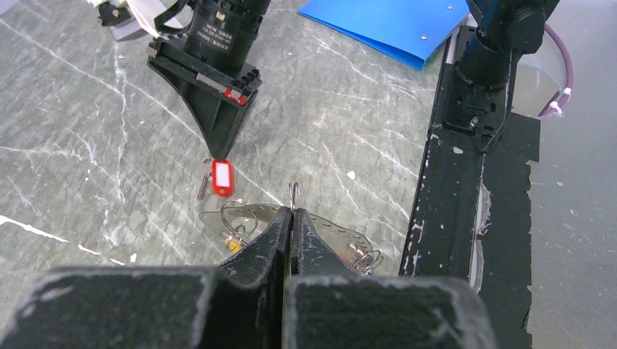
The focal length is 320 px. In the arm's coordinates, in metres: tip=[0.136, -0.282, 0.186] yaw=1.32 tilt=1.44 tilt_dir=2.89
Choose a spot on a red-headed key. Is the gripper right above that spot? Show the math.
Red-headed key: at (221, 165)
Spot straight below the gripper: (304, 291)
Error right in the image ≈ -0.096 m
Error up in the image ≈ 0.133 m
Image right, in the arm's axes = (cos(yaw), sin(yaw)) = (cos(1.32), sin(1.32)) = (0.248, 0.969)
Image up, in the arm's axes = (-sin(yaw), cos(yaw)) = (-0.969, 0.248)
Move = error right · image right + error up · image up = -0.096 · (0.248, 0.969) + 0.133 · (-0.969, 0.248) = (-0.153, -0.060) m
Target = tip + move = (0.136, -0.282) + (-0.153, -0.060) = (-0.017, -0.342) m
Length of the move = √((-0.153)² + (-0.060)²) = 0.164 m
Lined up (within 0.02 m)? 0.164 ≥ 0.02, so no
